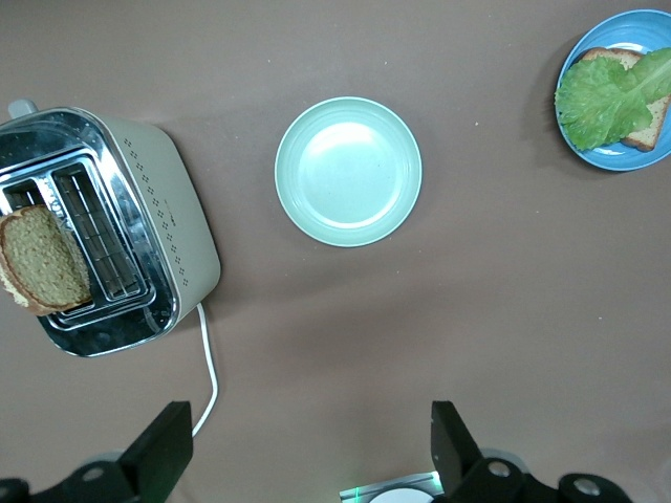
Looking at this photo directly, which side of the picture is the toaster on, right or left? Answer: left
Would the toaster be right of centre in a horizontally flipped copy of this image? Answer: yes
